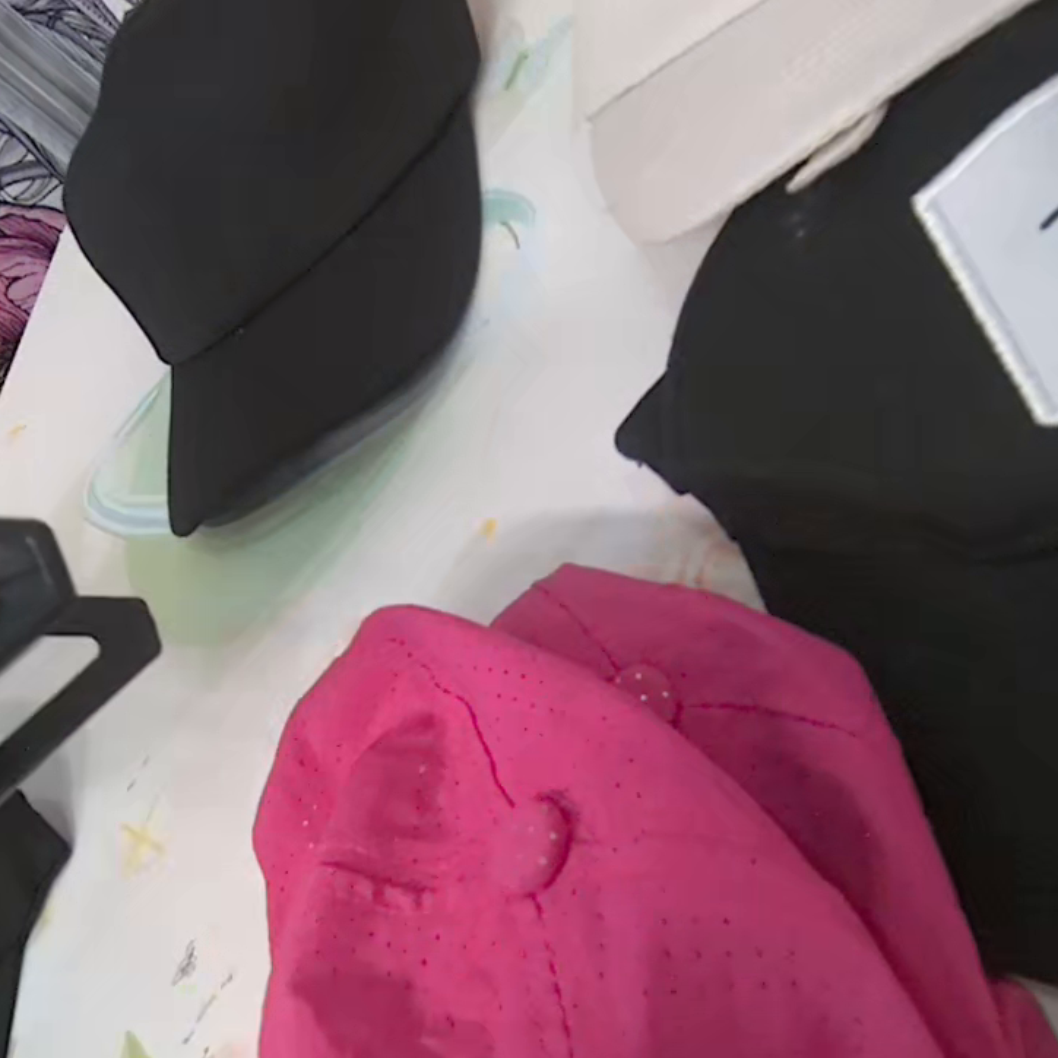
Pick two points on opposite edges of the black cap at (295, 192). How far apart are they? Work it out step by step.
Actual size ≈ 16.7 cm
Opposite edges: (92, 260), (470, 134)
Size in the image = √((470 − 92)² + (260 − 134)²) = 398 px
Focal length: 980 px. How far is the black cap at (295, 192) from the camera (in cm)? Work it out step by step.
Depth = focal length × actual size ÷ size in the image = 980 × 16.7 ÷ 398 = 41.1 cm
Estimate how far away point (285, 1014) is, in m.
0.164
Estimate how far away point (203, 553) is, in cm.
39.6
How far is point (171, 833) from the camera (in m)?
0.353
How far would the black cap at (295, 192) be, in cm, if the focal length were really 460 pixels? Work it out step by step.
Depth = focal length × actual size ÷ size in the image = 460 × 16.7 ÷ 398 = 19.3 cm
